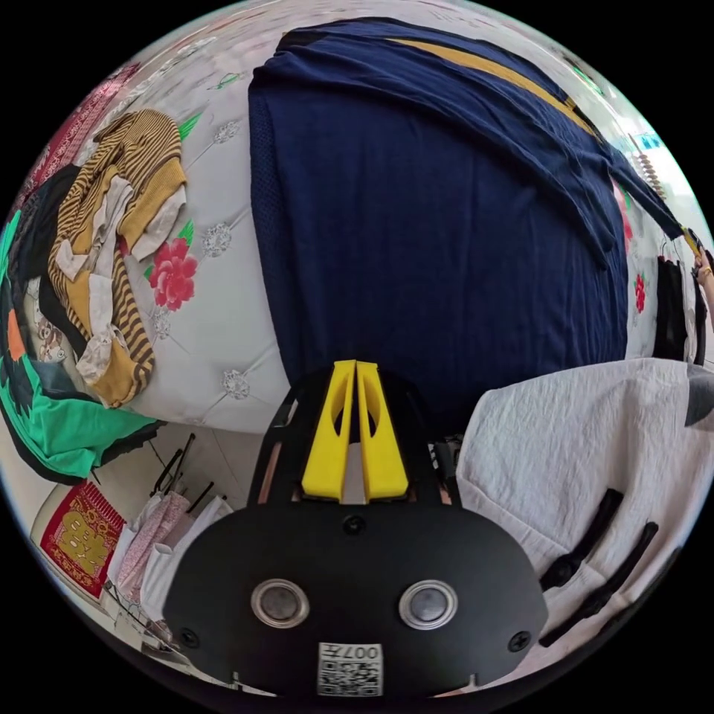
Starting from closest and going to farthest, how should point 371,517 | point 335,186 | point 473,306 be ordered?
point 371,517, point 335,186, point 473,306

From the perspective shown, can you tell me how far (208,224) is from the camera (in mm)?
128

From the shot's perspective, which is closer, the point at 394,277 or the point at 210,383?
the point at 394,277

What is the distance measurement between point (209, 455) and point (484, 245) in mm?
1766

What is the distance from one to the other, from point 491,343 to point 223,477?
1819 millimetres

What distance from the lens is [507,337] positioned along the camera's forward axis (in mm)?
159

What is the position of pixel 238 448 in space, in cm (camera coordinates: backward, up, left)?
(-113.8, -54.3, 77.3)

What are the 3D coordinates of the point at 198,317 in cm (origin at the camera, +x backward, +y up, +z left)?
(-15.3, 4.1, 14.6)

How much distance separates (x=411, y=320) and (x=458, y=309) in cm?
4.0

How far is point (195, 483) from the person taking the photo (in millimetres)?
1323

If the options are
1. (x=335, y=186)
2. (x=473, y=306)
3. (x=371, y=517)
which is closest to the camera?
(x=371, y=517)

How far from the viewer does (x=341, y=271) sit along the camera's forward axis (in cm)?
14.3

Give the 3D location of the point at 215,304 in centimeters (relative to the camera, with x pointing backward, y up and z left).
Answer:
(-15.0, 5.0, 12.3)

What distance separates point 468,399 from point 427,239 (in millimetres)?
144

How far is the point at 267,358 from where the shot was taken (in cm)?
16.3

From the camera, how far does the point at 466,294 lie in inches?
5.88

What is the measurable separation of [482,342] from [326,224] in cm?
15.7

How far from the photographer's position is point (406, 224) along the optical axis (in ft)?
0.436

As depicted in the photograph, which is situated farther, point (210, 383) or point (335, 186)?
point (210, 383)

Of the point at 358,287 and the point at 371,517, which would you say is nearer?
the point at 371,517

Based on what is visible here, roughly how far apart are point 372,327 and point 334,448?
0.343ft

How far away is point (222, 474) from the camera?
4.071 feet

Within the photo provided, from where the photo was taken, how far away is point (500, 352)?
0.163 meters
